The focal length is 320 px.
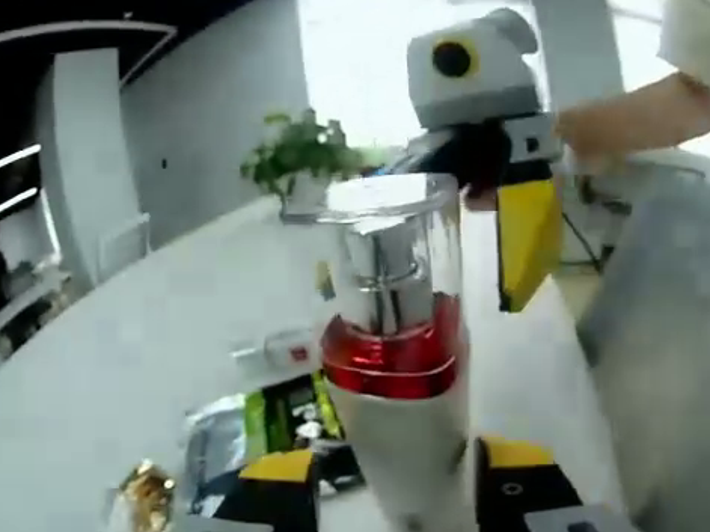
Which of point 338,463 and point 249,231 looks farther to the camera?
point 249,231

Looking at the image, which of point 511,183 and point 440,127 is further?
point 440,127

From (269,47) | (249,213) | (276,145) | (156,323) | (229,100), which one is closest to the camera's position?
(156,323)

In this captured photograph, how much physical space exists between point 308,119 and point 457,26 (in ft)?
3.157

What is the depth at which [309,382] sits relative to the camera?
256 mm

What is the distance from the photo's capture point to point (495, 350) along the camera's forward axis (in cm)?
25.0

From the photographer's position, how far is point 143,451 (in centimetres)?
19.9

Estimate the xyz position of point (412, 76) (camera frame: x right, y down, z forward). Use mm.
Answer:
(31, -115, 167)

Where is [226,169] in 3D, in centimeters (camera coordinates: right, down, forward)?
(-119.8, -90.3, 272.9)

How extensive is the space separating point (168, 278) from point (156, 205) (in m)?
3.077

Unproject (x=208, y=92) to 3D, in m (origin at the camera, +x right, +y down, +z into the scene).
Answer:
(-1.408, -1.640, 2.485)

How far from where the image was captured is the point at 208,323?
0.406m

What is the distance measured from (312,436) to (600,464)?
19.3cm

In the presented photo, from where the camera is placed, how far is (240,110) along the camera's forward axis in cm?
248.4

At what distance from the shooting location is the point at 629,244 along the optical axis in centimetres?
19.8

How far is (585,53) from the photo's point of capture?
4.866 ft

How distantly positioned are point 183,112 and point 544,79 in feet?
10.371

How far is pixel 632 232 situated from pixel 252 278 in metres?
0.536

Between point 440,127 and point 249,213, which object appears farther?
point 249,213

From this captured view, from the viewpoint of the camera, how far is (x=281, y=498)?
0.069 m

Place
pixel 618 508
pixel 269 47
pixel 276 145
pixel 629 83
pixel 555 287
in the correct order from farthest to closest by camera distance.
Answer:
pixel 269 47
pixel 629 83
pixel 276 145
pixel 555 287
pixel 618 508

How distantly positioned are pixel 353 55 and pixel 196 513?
2.653 metres

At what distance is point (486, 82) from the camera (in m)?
0.145
